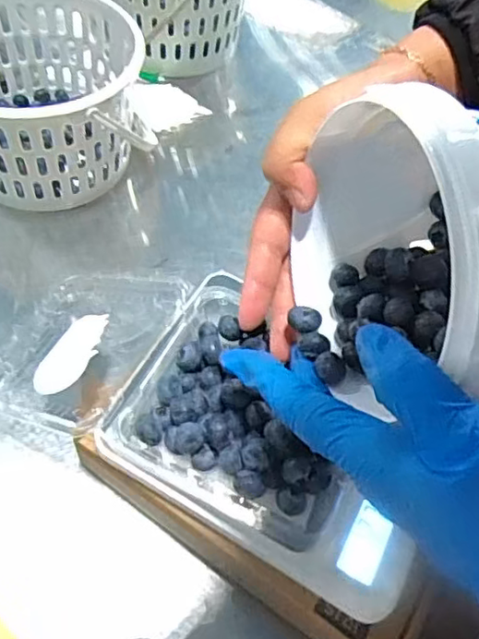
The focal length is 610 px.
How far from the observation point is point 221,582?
37.9 cm

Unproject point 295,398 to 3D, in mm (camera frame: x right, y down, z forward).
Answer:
(22, 31, 244)

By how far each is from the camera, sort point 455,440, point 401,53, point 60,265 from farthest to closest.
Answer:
point 60,265 > point 401,53 > point 455,440

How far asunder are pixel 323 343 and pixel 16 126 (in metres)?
0.283

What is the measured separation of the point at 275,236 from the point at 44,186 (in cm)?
27.5

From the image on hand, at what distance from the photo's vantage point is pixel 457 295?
0.189m

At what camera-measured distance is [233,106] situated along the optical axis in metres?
0.622

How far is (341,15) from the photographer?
745 millimetres

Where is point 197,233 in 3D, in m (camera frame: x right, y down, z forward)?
(-0.036, -0.075, 0.524)

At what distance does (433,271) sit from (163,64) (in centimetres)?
45.0

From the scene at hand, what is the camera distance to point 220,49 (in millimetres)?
630

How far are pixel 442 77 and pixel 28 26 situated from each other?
398 millimetres

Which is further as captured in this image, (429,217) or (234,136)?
(234,136)

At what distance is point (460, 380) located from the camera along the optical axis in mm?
198

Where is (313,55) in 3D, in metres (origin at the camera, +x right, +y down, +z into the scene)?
(0.086, -0.309, 0.692)

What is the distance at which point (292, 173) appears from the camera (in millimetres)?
279

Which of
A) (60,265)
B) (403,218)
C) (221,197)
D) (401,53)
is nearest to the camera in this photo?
(401,53)

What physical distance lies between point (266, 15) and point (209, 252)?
0.381 m

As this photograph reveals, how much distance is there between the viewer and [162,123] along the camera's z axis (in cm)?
59.4

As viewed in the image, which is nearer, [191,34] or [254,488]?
[254,488]

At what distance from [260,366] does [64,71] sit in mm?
439

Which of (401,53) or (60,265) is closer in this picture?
(401,53)

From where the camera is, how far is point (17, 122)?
42.2 centimetres
